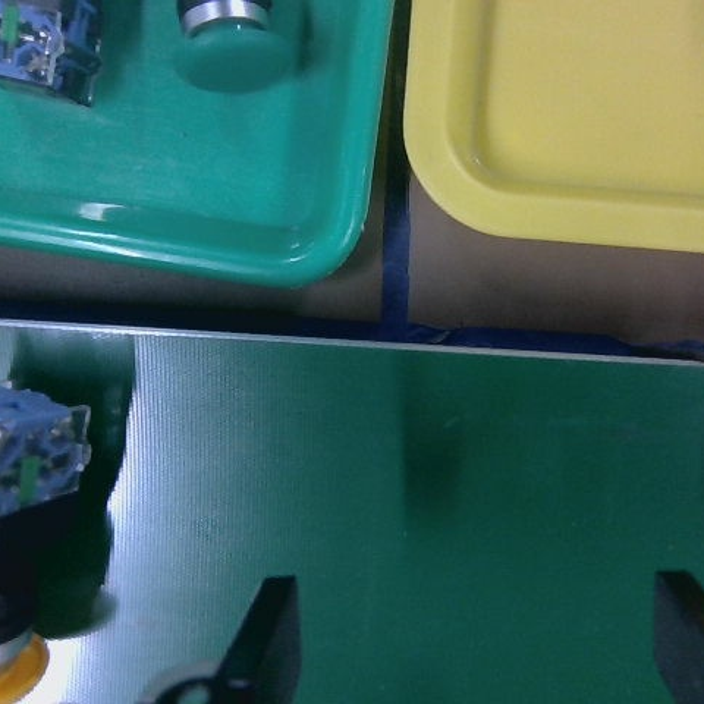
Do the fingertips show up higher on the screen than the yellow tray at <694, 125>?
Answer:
No.
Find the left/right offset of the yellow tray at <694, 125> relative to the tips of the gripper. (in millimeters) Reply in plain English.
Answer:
For the fingers to line up with the yellow tray at <694, 125>, the hand should shift 86 mm right.
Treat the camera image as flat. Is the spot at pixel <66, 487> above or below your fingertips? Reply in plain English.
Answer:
The spot at pixel <66, 487> appears above the fingertips in the camera image.
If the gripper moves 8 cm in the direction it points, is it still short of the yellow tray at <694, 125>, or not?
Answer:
Yes.
